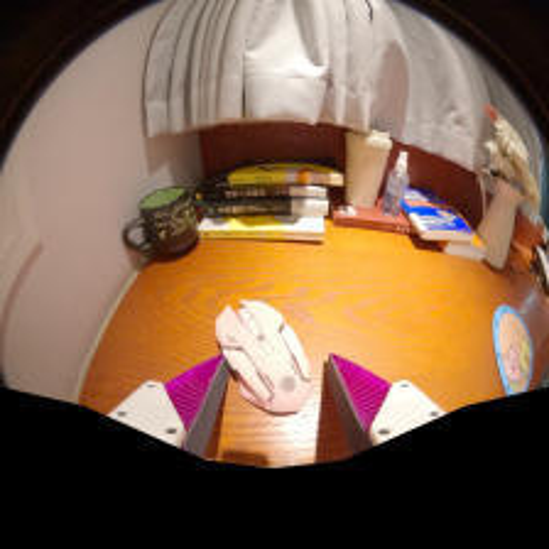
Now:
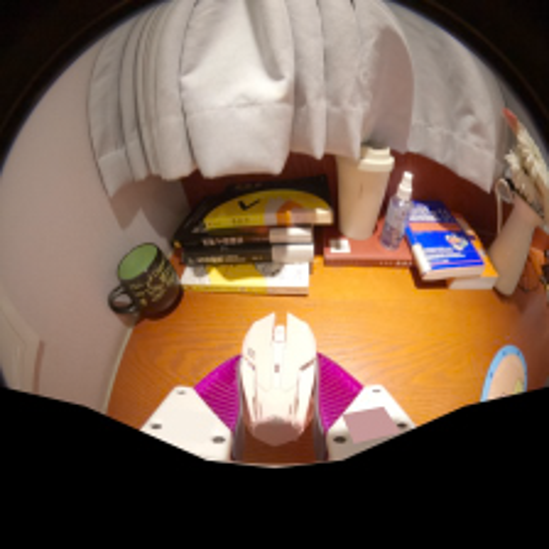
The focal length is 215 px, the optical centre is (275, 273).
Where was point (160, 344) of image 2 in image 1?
[171, 282]
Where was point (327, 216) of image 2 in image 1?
[339, 179]
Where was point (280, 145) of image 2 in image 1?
[317, 106]
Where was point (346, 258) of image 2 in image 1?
[354, 218]
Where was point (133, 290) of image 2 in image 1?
[155, 220]
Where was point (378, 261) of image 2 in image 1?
[381, 224]
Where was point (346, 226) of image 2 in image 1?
[352, 195]
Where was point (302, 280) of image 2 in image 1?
[318, 228]
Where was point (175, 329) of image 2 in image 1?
[189, 269]
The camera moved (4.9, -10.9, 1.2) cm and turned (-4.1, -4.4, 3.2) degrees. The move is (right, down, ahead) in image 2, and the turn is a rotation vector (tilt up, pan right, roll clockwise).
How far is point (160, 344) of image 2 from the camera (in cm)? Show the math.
Same point in image 1: (171, 282)
Lens distortion: too large to triangulate
Depth ≈ 28.5 cm
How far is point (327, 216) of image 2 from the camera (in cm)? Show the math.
Same point in image 1: (339, 179)
Lens distortion: too large to triangulate
Depth ≈ 29.7 cm
